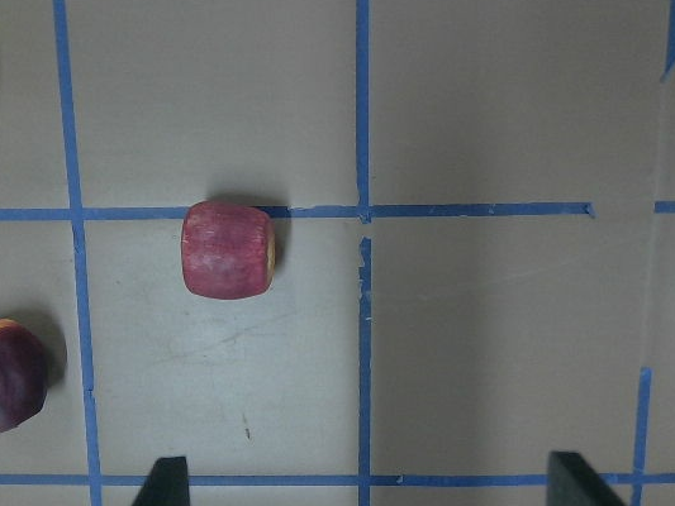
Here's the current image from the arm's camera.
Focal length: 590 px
The distance from the camera to the spot at pixel 357,406 is 51.3 centimeters.
The distance between the lens and the spot at pixel 413,308 is 50.1 centimeters.
Relative to the camera, the spot at pixel 145,173 sits at a depth of 48.3 centimeters.
In camera coordinates, the spot at pixel 182,364 has a depth of 50.7 centimeters.
The picture puts the spot at pixel 651,147 at a depth of 48.3 centimeters.
From the viewpoint of this photo, the spot at pixel 67,400 is 51.2 centimeters away.
The direct distance between the spot at pixel 182,364 and the spot at pixel 67,400 works out to 10.9 centimeters.
